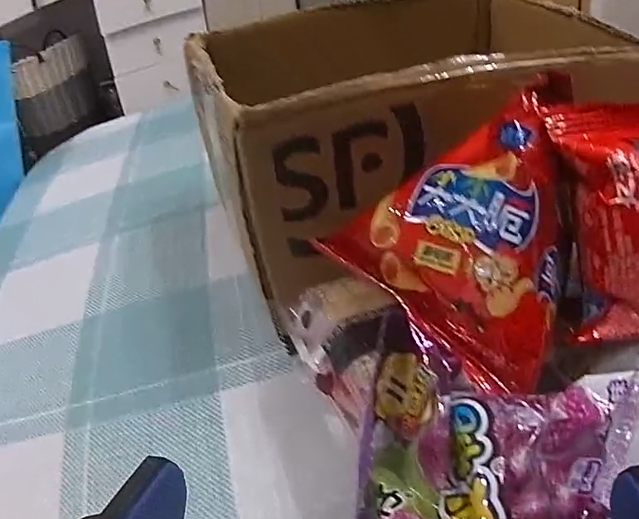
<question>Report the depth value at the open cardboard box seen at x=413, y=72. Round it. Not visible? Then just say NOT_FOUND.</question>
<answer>16 centimeters or so.</answer>
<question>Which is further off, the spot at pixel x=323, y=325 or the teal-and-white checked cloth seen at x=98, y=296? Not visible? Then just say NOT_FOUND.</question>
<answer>The teal-and-white checked cloth seen at x=98, y=296 is farther.</answer>
